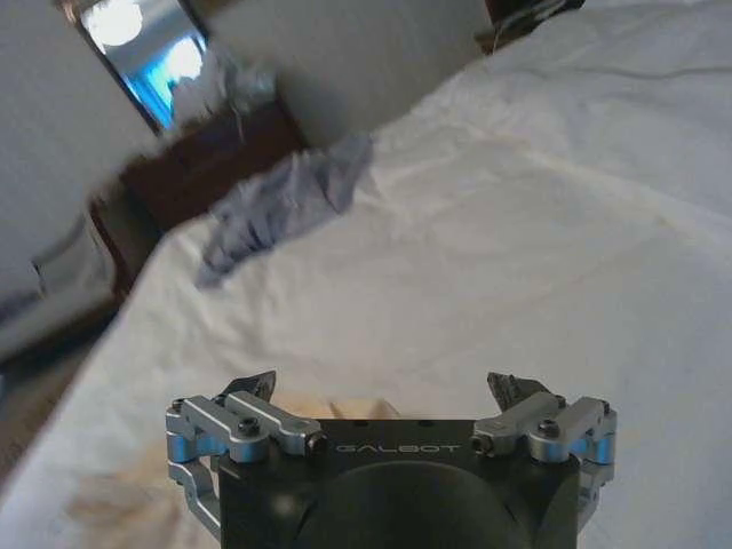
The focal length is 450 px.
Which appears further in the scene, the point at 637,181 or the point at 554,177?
the point at 554,177

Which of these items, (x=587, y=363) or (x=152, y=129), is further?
(x=152, y=129)

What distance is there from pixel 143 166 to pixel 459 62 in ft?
7.622

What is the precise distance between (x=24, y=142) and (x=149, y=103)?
3.070 feet

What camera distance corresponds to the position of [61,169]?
127.21 inches

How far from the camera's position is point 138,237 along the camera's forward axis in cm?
310.9

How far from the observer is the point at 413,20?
3127 mm

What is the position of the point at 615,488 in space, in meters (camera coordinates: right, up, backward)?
(0.172, -0.143, -0.299)

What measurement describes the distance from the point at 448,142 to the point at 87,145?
3117mm

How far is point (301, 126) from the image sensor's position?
3333 millimetres

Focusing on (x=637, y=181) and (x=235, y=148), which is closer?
(x=637, y=181)

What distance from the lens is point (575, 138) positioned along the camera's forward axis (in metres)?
0.662

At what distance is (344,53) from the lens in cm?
316.4

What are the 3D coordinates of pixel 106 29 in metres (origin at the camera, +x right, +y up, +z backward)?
(-1.636, 1.607, -2.860)

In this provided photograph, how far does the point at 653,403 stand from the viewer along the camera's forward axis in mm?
332

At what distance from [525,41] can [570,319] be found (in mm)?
1162

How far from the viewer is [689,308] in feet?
1.231

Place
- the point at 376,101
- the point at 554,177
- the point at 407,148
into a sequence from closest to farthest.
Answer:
the point at 554,177, the point at 407,148, the point at 376,101

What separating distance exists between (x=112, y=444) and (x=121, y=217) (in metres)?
2.660

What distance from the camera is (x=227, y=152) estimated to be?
9.433 ft

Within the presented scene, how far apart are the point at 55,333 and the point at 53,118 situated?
1.490 m

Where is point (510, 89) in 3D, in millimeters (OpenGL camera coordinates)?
(324, 406, -959)

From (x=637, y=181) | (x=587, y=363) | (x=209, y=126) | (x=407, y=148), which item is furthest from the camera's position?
(x=209, y=126)
